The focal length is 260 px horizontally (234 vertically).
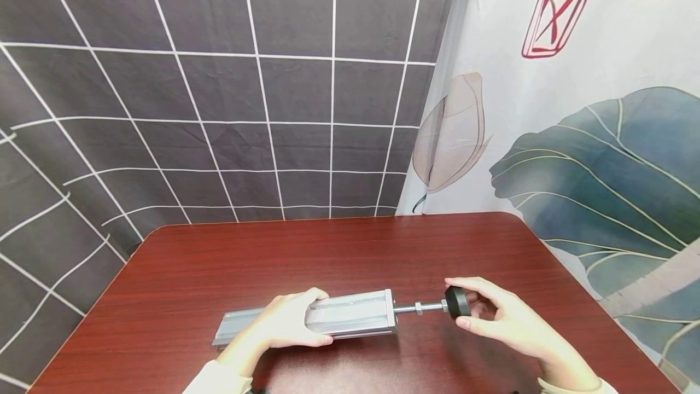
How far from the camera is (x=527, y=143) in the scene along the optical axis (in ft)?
1.937

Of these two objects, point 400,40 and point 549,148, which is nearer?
point 400,40

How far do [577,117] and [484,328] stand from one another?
1.714 ft

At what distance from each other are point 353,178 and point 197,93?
36.1 centimetres

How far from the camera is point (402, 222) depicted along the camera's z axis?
0.714 meters

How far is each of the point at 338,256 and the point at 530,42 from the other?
0.584 meters

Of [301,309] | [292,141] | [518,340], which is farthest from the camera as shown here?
[292,141]

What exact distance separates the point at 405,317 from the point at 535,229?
438 millimetres

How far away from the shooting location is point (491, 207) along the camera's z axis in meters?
0.718

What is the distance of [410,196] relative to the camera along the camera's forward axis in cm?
68.3

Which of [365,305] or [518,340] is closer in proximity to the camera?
[518,340]

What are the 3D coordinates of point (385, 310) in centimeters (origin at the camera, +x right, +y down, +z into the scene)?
(5.7, 18.5, 37.6)

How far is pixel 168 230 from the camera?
66.8cm

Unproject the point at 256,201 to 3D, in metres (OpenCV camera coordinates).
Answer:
(-0.228, 0.013, 0.655)

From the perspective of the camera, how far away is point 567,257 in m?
0.572

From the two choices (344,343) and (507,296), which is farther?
(344,343)

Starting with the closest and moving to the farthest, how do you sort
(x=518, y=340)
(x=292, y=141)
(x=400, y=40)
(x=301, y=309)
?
(x=518, y=340) → (x=301, y=309) → (x=400, y=40) → (x=292, y=141)

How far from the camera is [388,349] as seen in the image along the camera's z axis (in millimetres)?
444

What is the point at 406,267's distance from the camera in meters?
0.575

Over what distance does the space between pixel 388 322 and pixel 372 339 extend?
13.6 cm

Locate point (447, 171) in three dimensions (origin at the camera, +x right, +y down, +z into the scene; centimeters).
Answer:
(23.9, -6.8, 60.7)

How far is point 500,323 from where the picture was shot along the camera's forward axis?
12.34 inches

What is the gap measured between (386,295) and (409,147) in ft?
1.137
